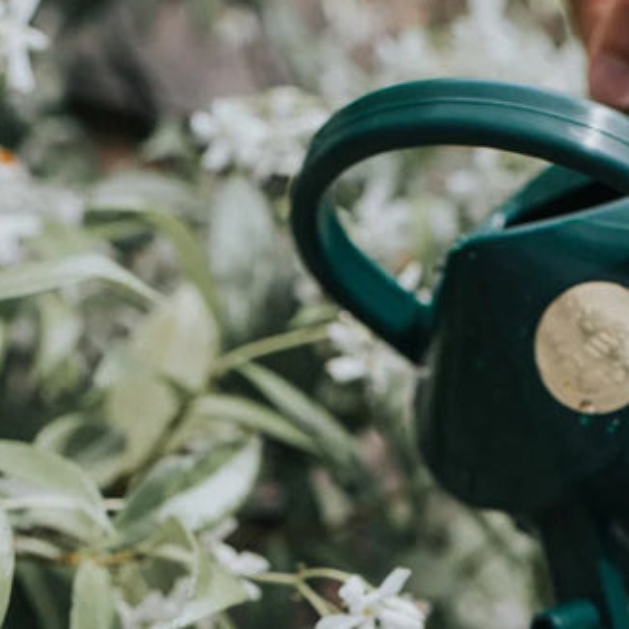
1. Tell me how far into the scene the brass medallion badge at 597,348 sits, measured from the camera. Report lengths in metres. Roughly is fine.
0.75m
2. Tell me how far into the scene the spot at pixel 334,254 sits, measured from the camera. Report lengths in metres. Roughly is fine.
0.82m
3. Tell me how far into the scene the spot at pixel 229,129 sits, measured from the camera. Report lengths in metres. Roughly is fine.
0.96m
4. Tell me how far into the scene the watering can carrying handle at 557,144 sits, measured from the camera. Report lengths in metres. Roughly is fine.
0.71m
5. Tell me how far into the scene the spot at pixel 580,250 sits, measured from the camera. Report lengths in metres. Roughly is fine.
0.75m
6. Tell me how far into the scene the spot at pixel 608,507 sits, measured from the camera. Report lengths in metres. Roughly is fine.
0.78m
